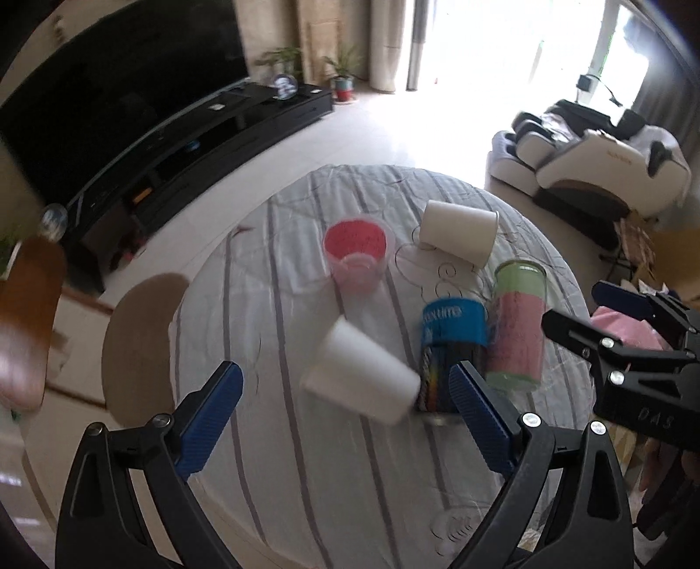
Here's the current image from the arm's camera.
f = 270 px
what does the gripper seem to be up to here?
picking up or sorting cups and cans on a table

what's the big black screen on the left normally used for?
watching shows and movies

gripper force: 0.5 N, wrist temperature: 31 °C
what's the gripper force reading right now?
the gripper force is reading 0.5 N.

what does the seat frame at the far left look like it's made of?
brown wood

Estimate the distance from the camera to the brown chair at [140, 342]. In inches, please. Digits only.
21.4

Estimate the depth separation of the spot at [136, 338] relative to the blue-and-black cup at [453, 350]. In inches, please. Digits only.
13.3

